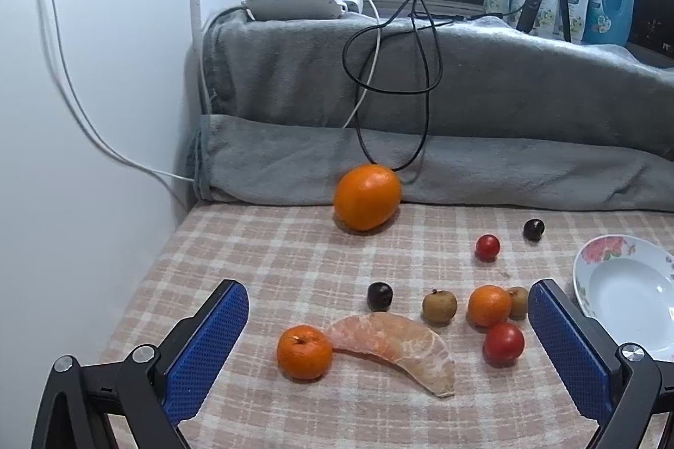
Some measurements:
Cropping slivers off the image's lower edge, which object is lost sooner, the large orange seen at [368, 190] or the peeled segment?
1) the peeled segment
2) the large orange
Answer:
1)
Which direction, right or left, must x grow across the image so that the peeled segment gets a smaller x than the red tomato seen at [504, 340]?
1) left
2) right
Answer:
2)
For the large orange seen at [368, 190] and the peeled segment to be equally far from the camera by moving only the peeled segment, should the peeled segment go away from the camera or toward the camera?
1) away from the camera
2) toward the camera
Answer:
1)
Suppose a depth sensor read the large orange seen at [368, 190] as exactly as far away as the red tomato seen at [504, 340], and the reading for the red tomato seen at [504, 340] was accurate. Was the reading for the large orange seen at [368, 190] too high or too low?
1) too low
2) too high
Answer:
1)
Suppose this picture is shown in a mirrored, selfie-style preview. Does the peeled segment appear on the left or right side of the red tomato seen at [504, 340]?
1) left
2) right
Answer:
2)
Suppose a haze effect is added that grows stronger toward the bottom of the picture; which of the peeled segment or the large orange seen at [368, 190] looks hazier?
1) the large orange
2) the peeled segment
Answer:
2)
